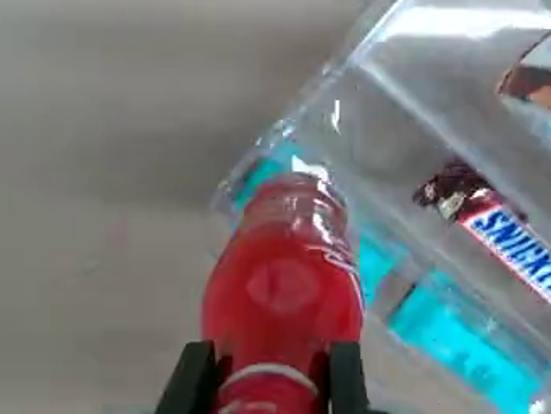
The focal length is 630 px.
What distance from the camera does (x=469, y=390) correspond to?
488 millimetres

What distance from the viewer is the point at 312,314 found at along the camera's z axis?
0.17 meters

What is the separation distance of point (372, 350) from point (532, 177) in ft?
0.63

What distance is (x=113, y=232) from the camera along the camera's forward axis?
0.47 m

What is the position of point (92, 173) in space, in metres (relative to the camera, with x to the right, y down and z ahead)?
(-0.132, -0.025, 0.462)

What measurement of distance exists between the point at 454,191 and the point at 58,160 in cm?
28.1

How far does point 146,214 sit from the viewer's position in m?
0.47

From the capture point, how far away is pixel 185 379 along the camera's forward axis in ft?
0.44

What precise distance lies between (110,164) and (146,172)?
0.03 m

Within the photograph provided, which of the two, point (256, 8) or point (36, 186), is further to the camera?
point (36, 186)

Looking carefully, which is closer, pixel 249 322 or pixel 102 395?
pixel 249 322

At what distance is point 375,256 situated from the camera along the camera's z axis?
434 millimetres

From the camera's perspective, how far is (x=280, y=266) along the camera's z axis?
0.19m

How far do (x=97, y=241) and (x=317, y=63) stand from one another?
21.0cm

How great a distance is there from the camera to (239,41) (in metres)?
0.42

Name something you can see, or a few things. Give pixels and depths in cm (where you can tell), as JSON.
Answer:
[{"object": "small red Coca-Cola bottle", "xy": [272, 354], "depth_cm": 15.6}, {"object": "clear plastic rack", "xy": [504, 160]}]

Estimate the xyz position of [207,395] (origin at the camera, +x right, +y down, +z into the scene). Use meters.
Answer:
(-0.015, 0.041, 0.144)

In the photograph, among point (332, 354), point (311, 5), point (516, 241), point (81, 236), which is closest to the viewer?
point (332, 354)
